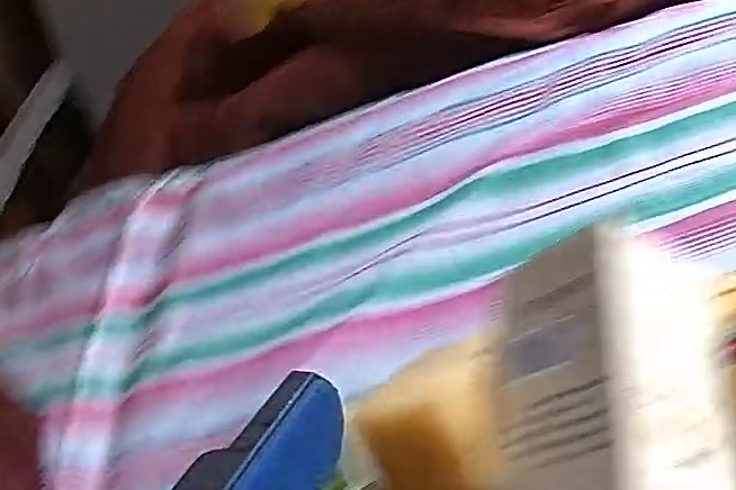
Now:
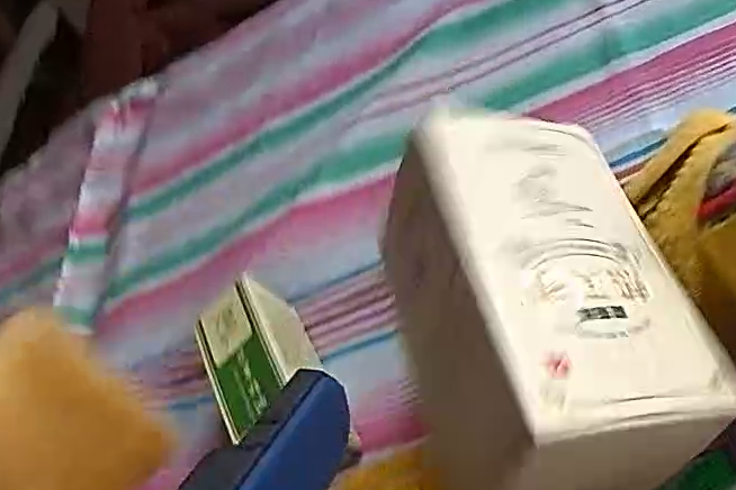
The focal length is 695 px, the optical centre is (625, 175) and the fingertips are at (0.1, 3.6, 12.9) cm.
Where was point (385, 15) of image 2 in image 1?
[432, 155]
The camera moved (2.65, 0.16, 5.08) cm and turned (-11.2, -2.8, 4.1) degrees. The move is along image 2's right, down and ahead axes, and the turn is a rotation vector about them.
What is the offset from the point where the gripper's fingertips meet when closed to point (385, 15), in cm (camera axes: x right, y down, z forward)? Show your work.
Match in image 1: (432, 155)
Lens distortion: too large to triangulate
Depth ≈ 32.7 cm
Right of the camera ≈ -12.1 cm
Down from the camera ≈ -8.1 cm
From the fingertips = (right, down, depth) − fingertips = (-12.1, -8.1, 32.7) − (0.1, 3.6, 12.9) = (-12.2, -11.7, 19.8) cm
If I closed now, would that point be between the fingertips? no
